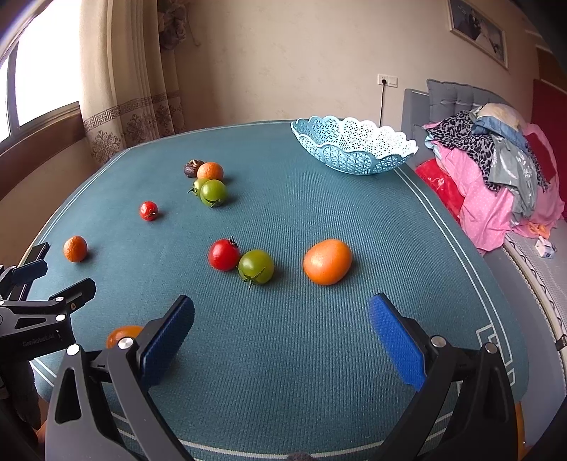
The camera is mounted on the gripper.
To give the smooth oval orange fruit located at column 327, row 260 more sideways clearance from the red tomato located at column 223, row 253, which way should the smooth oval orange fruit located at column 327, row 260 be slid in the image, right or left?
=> right
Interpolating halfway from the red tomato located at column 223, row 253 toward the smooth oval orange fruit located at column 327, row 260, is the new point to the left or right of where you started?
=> right
